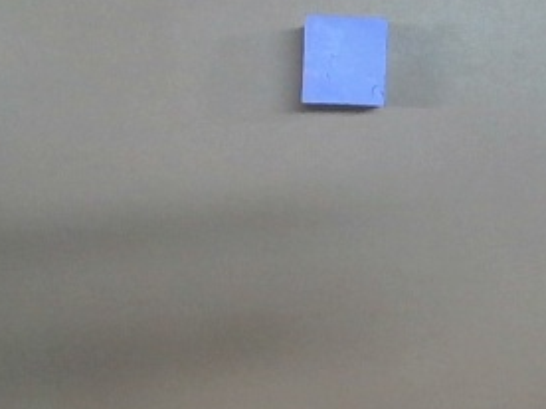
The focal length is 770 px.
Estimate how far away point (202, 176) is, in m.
0.626
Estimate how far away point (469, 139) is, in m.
0.617
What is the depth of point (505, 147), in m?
0.617
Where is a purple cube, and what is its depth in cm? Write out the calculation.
Pixel: (343, 64)
Edges: (343, 105), (346, 16)
Span in pixels = sqrt((346 - 343)^2 + (105 - 16)^2) = 89 px
True span: about 6.3 cm
Depth = focal length * true span / span in pixels = 770 * 6.3 / 89 = 54.5 cm
